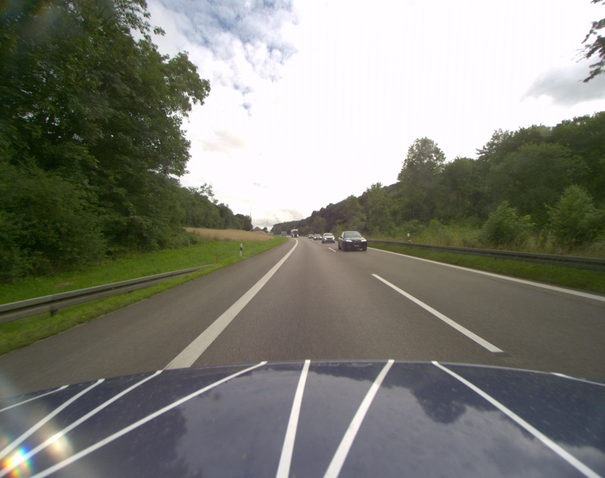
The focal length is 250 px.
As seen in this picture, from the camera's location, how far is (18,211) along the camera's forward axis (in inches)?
304

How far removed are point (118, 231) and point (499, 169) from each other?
37043 millimetres

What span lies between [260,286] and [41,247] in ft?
24.7

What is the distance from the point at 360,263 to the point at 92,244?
12548mm

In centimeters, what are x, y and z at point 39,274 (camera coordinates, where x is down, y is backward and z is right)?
(120, -861, -891)

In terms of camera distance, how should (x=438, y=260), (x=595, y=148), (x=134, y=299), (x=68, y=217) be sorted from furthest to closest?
(x=595, y=148), (x=438, y=260), (x=68, y=217), (x=134, y=299)

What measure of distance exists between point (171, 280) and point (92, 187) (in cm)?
796

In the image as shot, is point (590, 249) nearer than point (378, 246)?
Yes

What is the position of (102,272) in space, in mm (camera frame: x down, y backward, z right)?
(1392, -10584, -8373)

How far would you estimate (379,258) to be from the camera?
15147 mm

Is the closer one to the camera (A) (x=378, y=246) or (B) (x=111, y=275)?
(B) (x=111, y=275)

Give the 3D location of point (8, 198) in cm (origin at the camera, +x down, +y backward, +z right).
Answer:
(-123, -782, -906)

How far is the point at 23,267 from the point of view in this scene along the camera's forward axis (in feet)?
25.3

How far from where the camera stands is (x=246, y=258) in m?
16.9

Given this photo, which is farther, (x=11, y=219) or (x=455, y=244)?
(x=455, y=244)

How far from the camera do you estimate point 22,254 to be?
27.6ft

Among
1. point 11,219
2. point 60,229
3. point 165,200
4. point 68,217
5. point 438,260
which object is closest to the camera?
point 11,219

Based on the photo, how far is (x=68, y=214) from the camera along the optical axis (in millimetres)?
9224

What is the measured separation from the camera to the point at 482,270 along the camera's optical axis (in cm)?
934

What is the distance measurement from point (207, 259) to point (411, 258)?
12.4 m

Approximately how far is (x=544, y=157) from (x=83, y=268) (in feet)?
123

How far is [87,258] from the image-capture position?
9855 millimetres

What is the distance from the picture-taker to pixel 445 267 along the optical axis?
421 inches
